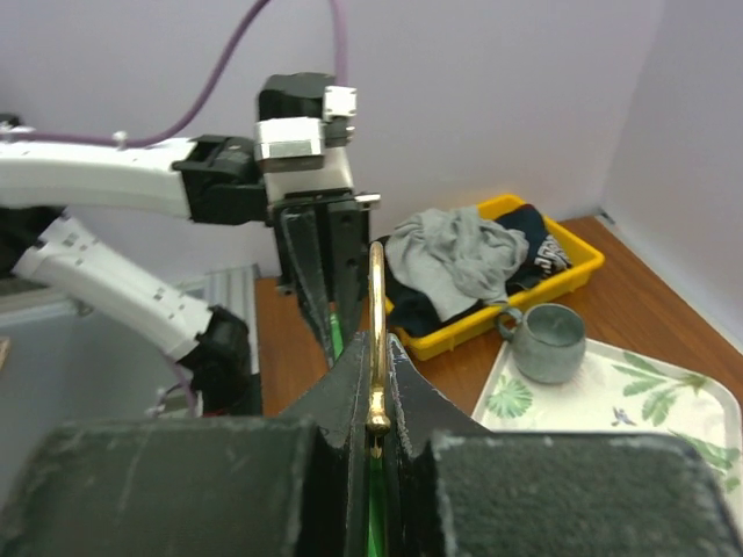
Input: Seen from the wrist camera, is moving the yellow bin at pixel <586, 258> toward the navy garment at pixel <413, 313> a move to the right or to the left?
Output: Left
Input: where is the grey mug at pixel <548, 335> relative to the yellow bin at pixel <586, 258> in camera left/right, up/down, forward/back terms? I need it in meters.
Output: Left 0.118 m, then down 0.116 m, then back 0.143 m
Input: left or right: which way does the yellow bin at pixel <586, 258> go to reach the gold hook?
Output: Left
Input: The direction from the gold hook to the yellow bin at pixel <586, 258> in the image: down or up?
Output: Up
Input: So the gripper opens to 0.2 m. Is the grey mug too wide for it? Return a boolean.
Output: False
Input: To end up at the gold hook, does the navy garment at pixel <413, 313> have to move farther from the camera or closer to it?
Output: Closer
